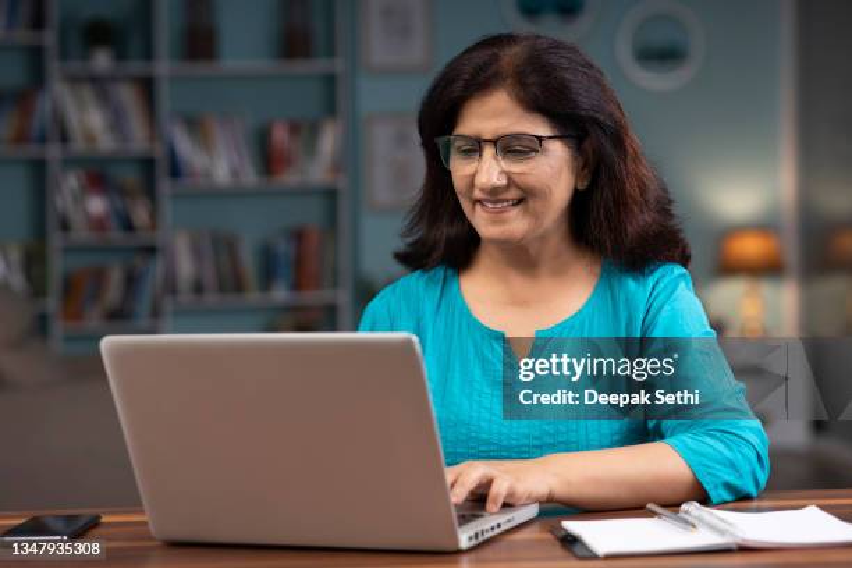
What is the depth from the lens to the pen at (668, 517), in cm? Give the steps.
Edge pixels: (646, 505), (696, 528)
Actual span across the line of sight ≈ 6.5 cm
Span in pixels = √((696 − 646)² + (528 − 505)²) = 55 px
Focal length ≈ 2550 px
Distance = focal length × actual span ÷ span in pixels = 2550 × 6.5 ÷ 55 = 301.4 cm
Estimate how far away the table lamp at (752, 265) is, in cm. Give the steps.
Edge pixels: (751, 226), (751, 337)
Actual span across the line of sight ≈ 38.3 cm
Span in pixels = 337 − 226 = 111 px
Distance = focal length × actual span ÷ span in pixels = 2550 × 38.3 ÷ 111 = 879.9 cm
